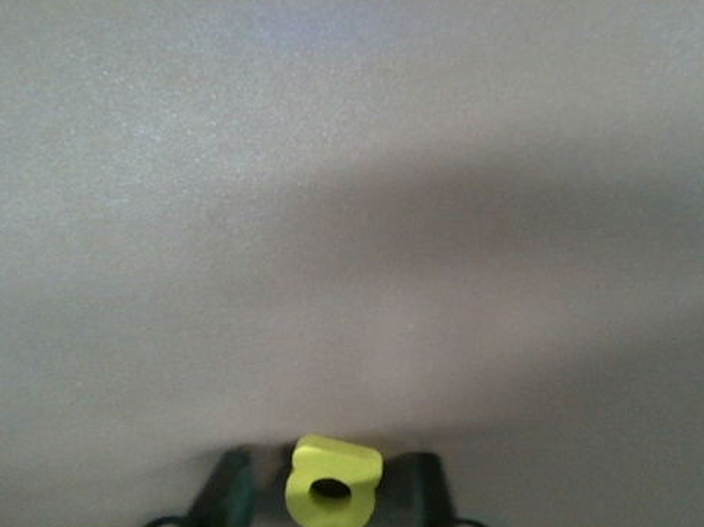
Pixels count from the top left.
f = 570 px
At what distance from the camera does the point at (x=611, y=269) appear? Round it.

I'd say 14 cm.

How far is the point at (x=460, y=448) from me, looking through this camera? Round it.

About 15 cm.

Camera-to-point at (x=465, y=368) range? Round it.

I'd say 15 cm.

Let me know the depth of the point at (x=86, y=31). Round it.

Looks like 14 cm.

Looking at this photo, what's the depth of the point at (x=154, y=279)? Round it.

That's 15 cm.

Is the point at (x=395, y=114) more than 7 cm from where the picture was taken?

Yes.

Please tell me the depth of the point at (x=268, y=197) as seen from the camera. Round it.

Looks like 15 cm.

